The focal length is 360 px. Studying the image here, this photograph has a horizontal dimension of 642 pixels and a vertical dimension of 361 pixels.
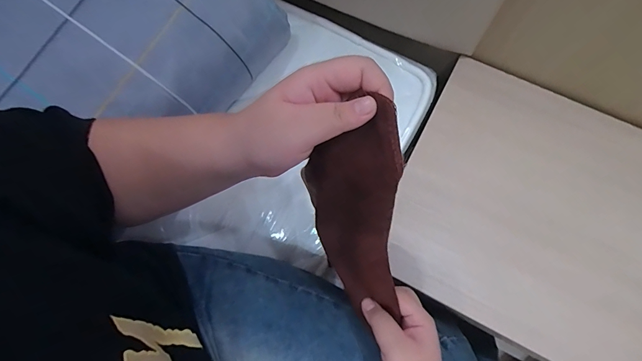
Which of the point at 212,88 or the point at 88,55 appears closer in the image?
the point at 88,55

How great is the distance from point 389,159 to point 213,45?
0.366m

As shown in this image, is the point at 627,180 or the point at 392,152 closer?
the point at 392,152

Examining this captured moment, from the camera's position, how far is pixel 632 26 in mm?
448

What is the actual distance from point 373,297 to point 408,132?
0.300 meters

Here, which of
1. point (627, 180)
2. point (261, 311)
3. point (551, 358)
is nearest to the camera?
point (261, 311)

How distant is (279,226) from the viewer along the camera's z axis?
590mm

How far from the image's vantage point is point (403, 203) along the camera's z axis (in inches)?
21.85

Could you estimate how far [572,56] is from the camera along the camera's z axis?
1.737 feet

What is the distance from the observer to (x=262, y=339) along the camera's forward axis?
0.408 m

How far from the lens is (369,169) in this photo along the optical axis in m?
0.280

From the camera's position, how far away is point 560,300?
1.694 ft

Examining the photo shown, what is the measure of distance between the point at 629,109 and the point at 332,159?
0.564 meters

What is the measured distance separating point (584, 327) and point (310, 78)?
1.731ft

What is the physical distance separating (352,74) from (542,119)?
49.6 centimetres

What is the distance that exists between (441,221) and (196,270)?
14.38 inches

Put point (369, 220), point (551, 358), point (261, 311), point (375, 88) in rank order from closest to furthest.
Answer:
point (375, 88), point (369, 220), point (261, 311), point (551, 358)

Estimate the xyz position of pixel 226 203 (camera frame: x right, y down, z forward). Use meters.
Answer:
(-0.158, 0.038, 0.597)

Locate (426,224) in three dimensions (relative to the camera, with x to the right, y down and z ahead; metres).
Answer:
(0.164, 0.069, 0.555)

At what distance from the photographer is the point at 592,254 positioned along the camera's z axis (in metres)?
0.539

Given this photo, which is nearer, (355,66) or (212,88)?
(355,66)

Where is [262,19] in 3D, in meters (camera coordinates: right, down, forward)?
(-0.090, -0.247, 0.548)

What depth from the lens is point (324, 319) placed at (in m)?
0.437
